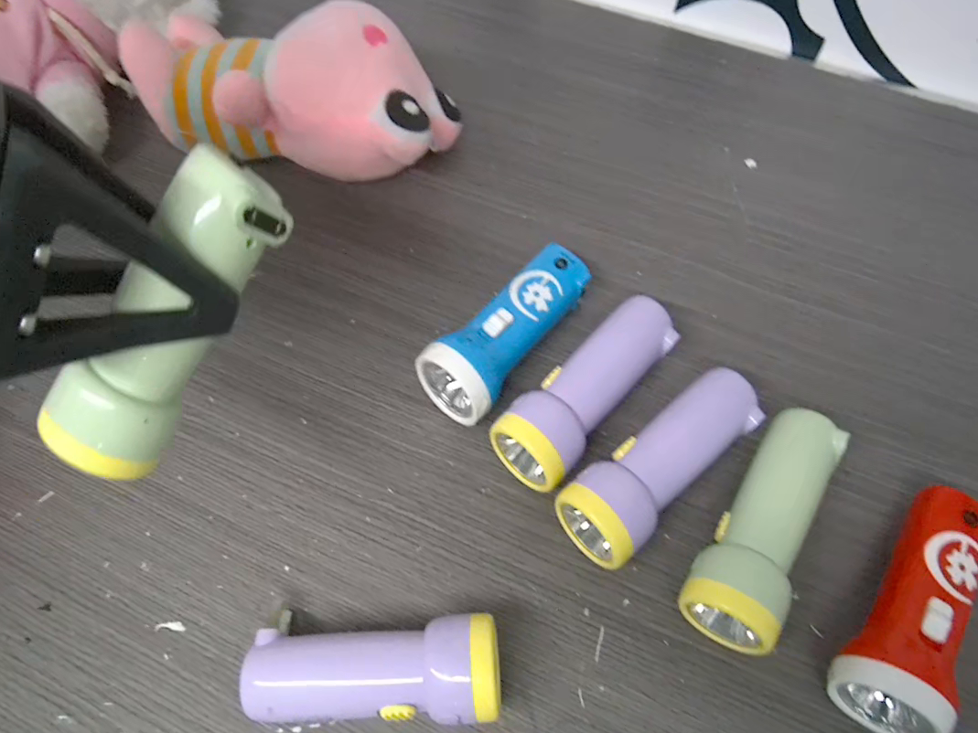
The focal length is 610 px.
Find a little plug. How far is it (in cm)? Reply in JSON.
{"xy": [283, 621], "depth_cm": 32.2}
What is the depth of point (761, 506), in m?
0.298
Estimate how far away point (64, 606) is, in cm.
33.7
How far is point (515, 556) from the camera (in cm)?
33.2
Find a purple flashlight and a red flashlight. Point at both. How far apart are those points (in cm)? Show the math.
Purple flashlight: pixel (365, 677), depth ~ 27.8 cm
Red flashlight: pixel (917, 616), depth ~ 27.1 cm
Difference in the image plane ~ 24.7 cm
Depth difference = 27.8 - 27.1 = 0.7 cm
Straight-line distance = sqrt(difference in the image plane**2 + depth difference**2) = sqrt(24.7**2 + 0.7**2) = 24.7 cm
